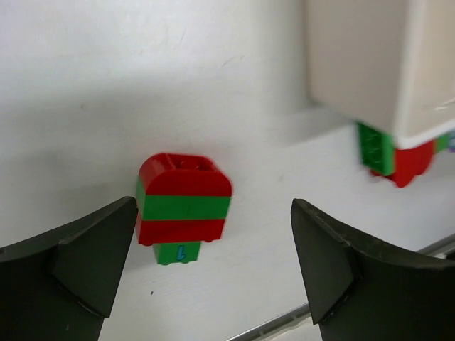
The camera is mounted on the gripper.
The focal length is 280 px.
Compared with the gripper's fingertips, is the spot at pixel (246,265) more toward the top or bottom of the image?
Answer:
bottom
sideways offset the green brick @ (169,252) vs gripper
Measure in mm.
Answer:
left 33 millimeters
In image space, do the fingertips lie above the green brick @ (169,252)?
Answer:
yes
